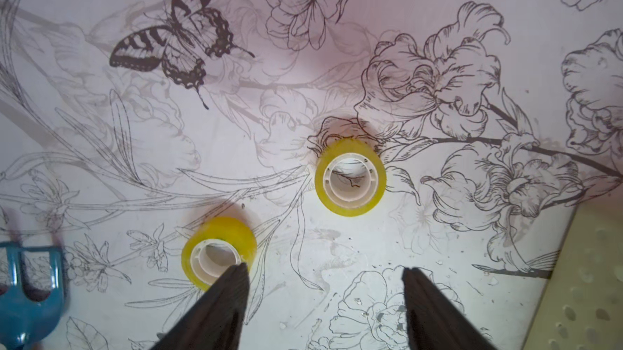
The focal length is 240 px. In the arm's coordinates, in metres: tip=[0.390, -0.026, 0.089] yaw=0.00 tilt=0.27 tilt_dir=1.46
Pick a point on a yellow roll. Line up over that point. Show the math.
Yellow roll: at (349, 177)
Spot straight below the gripper: (322, 209)
Gap right in the picture: about 0.019 m
Gap up in the picture: about 0.015 m
Picture right, in the arm's axes = (cos(yaw), sin(yaw)) = (cos(0.00), sin(0.00)) = (1.000, 0.000)
Picture up, in the arm's axes = (-sin(yaw), cos(yaw)) = (0.000, 1.000)
Move = gap right * picture right + gap up * picture up = 0.019 * (1.000, 0.000) + 0.015 * (0.000, 1.000) = (0.019, 0.015) m
New position = tip + move = (0.390, -0.026) + (0.019, 0.015) = (0.409, -0.011) m
Distance to move = sqrt(0.019^2 + 0.015^2) = 0.024 m
Lined up already (within 0.02 m)? 0.024 >= 0.02, so no
